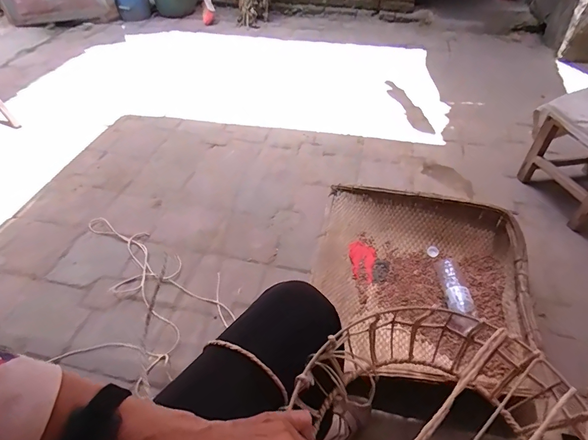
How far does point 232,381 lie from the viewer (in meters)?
0.411

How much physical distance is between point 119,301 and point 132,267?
142 millimetres

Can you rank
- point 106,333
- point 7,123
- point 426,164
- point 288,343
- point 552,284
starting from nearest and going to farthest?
point 288,343, point 106,333, point 552,284, point 426,164, point 7,123

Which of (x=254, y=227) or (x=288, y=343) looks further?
(x=254, y=227)

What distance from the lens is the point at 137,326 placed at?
981 mm

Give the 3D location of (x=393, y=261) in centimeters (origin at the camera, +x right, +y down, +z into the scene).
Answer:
(29.7, 12.5, 113.9)

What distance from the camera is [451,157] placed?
5.135 ft

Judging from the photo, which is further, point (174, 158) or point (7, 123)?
point (7, 123)

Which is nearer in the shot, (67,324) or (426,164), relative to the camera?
(67,324)

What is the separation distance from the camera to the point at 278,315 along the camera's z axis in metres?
0.480

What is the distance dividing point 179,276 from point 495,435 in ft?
2.806

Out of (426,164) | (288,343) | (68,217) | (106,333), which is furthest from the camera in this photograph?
(426,164)

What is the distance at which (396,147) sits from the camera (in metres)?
1.625

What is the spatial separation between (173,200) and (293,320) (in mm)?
1027

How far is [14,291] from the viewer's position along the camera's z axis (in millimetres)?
1090

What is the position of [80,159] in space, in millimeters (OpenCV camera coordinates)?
(-840, -238, 1498)

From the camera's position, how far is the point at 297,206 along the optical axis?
1.328m

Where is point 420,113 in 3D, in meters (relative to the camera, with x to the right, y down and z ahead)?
(0.621, -0.522, 1.868)

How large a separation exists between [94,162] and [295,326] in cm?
133.1

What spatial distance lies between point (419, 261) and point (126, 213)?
0.979 metres

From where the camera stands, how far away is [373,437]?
82.1 centimetres

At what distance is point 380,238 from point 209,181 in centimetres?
67.6

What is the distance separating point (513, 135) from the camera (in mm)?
1759
